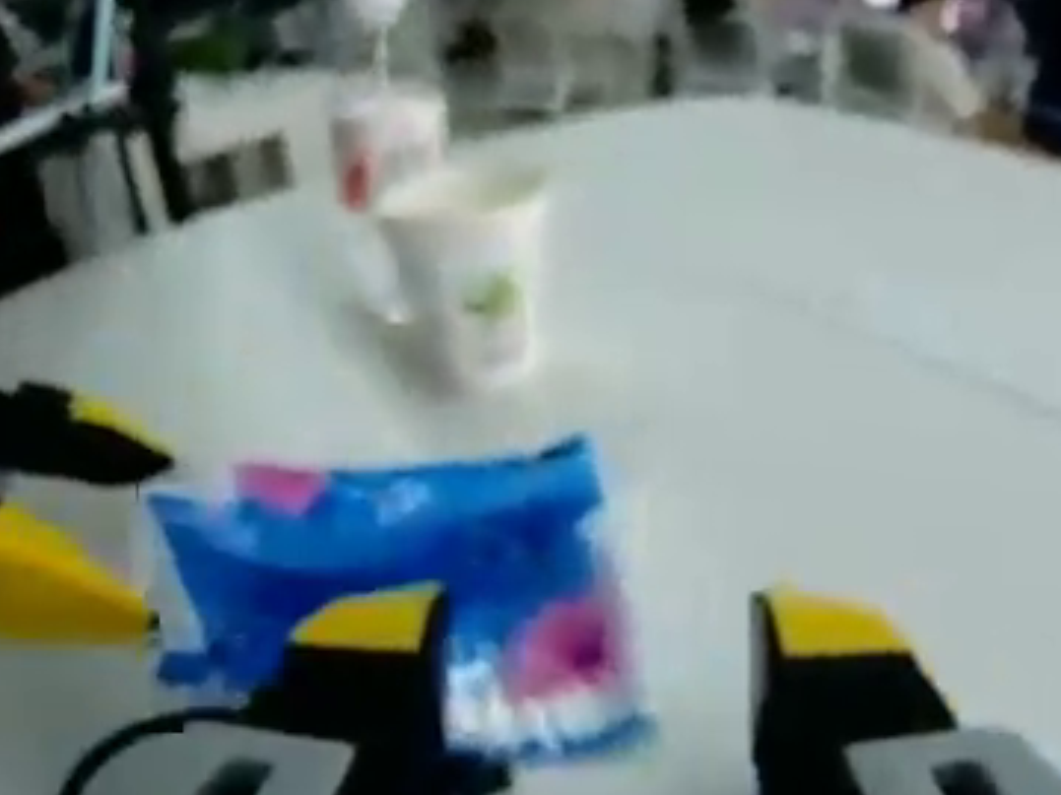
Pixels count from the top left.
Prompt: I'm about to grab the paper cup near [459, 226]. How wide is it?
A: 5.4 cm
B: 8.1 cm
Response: A

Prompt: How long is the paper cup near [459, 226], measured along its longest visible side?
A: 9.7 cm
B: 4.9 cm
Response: A

